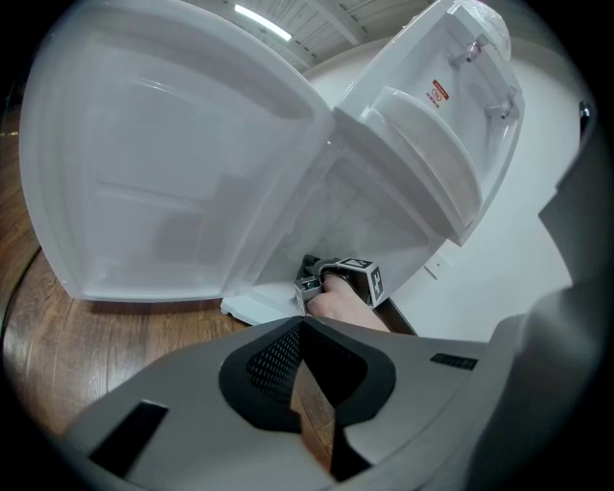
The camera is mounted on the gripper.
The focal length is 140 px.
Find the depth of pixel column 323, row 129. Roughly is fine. About 0.14 m
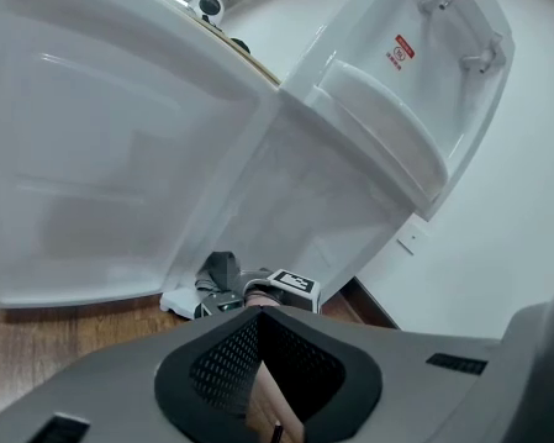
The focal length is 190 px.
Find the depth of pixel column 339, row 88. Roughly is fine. About 0.15 m
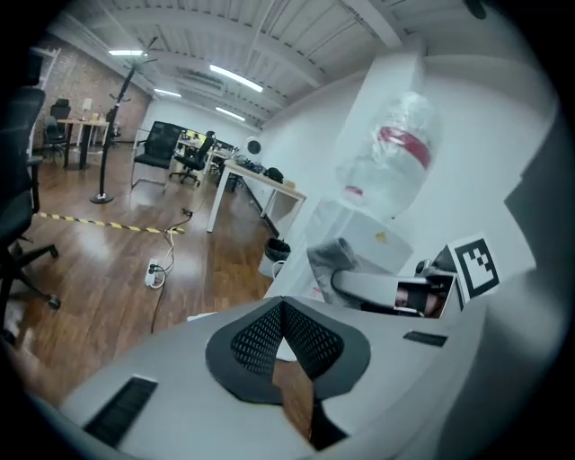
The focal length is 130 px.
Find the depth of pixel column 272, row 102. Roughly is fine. About 2.93 m
